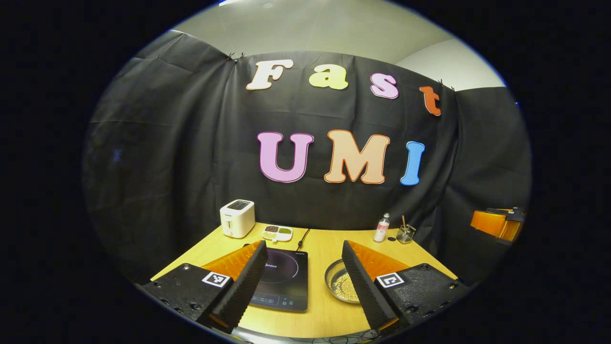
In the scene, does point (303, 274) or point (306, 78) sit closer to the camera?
point (303, 274)

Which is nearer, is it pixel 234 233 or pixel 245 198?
pixel 234 233

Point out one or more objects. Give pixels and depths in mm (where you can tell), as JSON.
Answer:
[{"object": "toaster", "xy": [237, 218], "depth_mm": 600}, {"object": "table", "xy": [324, 244], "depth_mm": 668}, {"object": "pot", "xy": [341, 282]}, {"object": "cooktop", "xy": [281, 279], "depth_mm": 357}]

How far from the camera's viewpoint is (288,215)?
810 mm

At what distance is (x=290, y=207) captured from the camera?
80.2 cm

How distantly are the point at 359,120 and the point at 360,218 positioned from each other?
606 mm

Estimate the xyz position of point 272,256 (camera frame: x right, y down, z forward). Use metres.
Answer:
(-0.122, 0.328, 0.469)

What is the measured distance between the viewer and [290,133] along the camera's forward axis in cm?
75.0

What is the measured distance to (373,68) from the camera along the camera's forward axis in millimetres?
672

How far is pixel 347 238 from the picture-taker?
733 mm

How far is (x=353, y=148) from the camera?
0.730 metres

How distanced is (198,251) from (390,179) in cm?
101.5

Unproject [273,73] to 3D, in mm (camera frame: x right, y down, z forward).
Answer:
(-206, -721, 722)

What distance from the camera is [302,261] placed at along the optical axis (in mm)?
464

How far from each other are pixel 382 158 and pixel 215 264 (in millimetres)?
819

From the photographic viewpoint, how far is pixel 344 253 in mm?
136

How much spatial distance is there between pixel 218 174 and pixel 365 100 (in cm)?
96.1

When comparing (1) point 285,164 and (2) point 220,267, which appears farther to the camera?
(1) point 285,164
